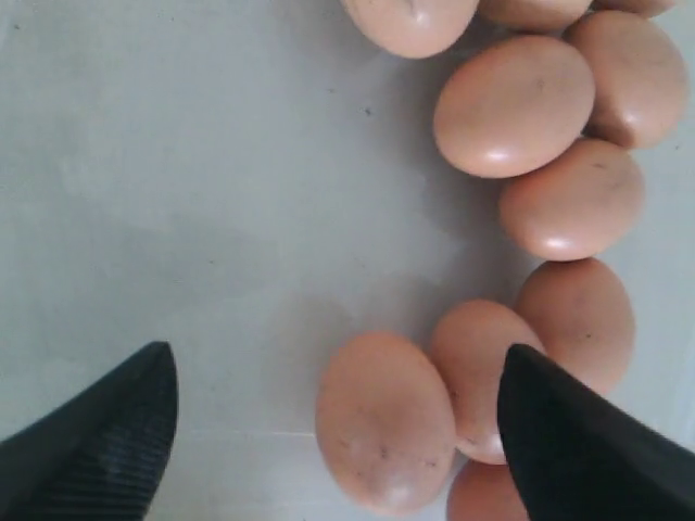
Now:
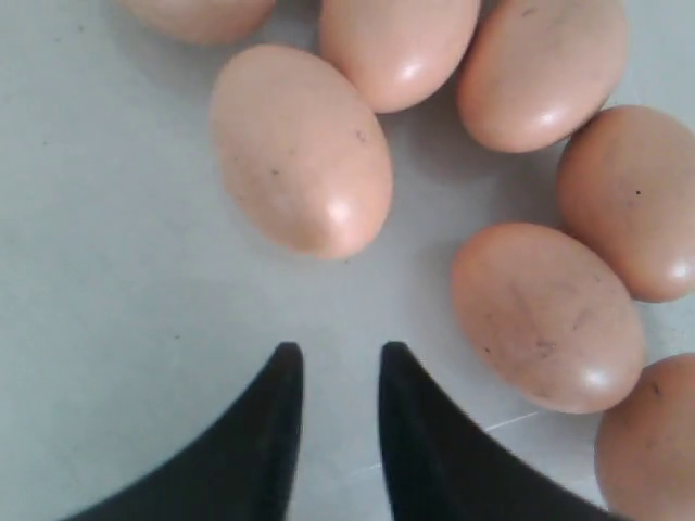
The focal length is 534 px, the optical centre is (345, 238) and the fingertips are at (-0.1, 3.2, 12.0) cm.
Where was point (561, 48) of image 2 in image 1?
[608, 206]
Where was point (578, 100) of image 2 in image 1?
[587, 246]
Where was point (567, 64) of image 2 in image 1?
[600, 219]
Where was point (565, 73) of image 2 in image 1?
[595, 223]
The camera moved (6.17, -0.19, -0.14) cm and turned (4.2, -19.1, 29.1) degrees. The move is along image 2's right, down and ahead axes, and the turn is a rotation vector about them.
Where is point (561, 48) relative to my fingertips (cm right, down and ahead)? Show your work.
In image 1: (608, 206)
Lens distortion: small
Without the rotation = (608, 206) rotated by (-4.2, 19.1, -29.1) degrees = (813, 35)
Shift in x = 813 - 561 = 252 px
Pixels from centre = 813 - 345 = 468 px
Depth = (focal length * move right - pixels from centre * move ahead) / shift = (534 * 6.17 - 468 * (-0.14)) / 252 = (3294.78 - (-65.52)) / 252 = 3360.3 / 252 = 13.3 cm
Right of the camera = (x - centre x) * depth / focal length = (561 - 345) * 13.3 / 534 = 5.4 cm
Down from the camera = (y - centre y) * depth / focal length = (48 - 238) * 13.3 / 534 = -4.7 cm
Offset = (right, down, depth) - fingertips = (5.4, -4.7, 13.3) - (-0.1, 3.2, 12.0) = (5.5, -7.9, 1.3) cm
Would the fingertips close on that exact spot? no
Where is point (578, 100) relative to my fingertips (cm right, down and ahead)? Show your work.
In image 1: (587, 246)
Lens distortion: small
Without the rotation = (587, 246) rotated by (-4.2, 19.1, -29.1) degrees = (814, 91)
Shift in x = 814 - 578 = 236 px
Pixels from centre = 814 - 345 = 469 px
Depth = (focal length * move right - pixels from centre * move ahead) / shift = (534 * 6.17 - 469 * (-0.14)) / 236 = (3294.78 - (-65.66)) / 236 = 3360.44 / 236 = 14.2 cm
Right of the camera = (x - centre x) * depth / focal length = (578 - 345) * 14.2 / 534 = 6.2 cm
Down from the camera = (y - centre y) * depth / focal length = (100 - 238) * 14.2 / 534 = -3.7 cm
Offset = (right, down, depth) - fingertips = (6.2, -3.7, 14.2) - (-0.1, 3.2, 12.0) = (6.3, -6.9, 2.2) cm
Would the fingertips close on that exact spot? no
